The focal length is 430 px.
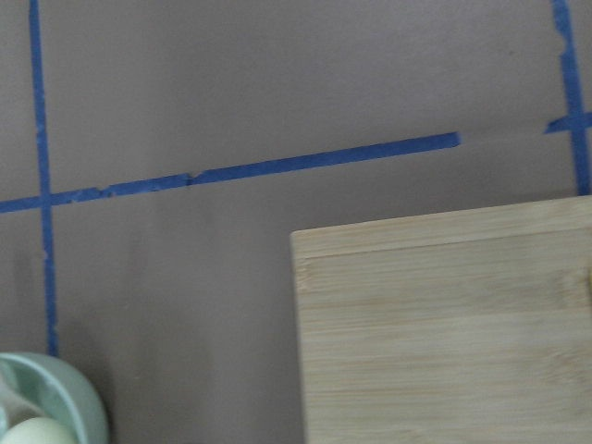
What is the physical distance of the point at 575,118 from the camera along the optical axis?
0.274m

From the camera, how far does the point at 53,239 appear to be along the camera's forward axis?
0.348 m

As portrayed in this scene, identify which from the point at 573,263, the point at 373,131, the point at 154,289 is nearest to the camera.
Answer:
the point at 573,263

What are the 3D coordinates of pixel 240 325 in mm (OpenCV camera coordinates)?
(-41, 76, 313)

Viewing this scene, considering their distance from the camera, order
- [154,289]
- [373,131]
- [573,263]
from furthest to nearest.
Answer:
[154,289]
[373,131]
[573,263]

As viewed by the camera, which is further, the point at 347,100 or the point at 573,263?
the point at 347,100

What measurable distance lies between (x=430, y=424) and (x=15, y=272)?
34.0 cm

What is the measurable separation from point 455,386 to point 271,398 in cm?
12.6

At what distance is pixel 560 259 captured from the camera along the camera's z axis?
0.851 feet

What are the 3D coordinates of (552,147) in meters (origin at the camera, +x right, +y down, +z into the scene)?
(0.165, -0.047, 0.276)

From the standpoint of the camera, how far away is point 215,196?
32.2 cm

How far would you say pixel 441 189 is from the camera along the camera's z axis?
28.8 cm

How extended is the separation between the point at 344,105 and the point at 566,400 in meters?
0.234

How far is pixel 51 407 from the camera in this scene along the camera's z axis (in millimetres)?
326

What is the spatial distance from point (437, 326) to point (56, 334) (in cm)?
29.2

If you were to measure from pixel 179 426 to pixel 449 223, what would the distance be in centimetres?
24.4

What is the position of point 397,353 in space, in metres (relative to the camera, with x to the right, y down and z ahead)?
(0.065, 0.086, 0.277)

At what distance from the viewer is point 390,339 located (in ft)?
0.911

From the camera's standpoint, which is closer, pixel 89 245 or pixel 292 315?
pixel 292 315

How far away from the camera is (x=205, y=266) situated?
320 millimetres

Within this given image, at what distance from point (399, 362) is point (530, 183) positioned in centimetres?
14.4

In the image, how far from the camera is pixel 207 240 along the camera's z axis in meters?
0.321

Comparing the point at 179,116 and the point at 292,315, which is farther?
the point at 179,116
